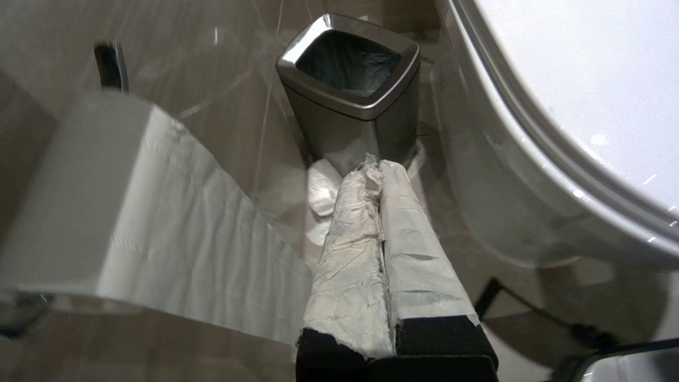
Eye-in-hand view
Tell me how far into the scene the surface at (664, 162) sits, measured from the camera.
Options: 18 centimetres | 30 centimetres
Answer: 30 centimetres
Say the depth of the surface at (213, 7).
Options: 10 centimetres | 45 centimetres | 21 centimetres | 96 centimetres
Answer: 45 centimetres
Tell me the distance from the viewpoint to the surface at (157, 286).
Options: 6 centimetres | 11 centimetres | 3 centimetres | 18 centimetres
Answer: 18 centimetres
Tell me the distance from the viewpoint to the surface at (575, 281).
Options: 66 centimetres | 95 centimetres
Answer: 66 centimetres
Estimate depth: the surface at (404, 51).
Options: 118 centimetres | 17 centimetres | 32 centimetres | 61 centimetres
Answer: 61 centimetres
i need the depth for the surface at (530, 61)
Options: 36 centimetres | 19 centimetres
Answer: 36 centimetres
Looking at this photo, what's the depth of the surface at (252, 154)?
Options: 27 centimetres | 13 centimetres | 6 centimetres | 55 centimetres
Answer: 55 centimetres
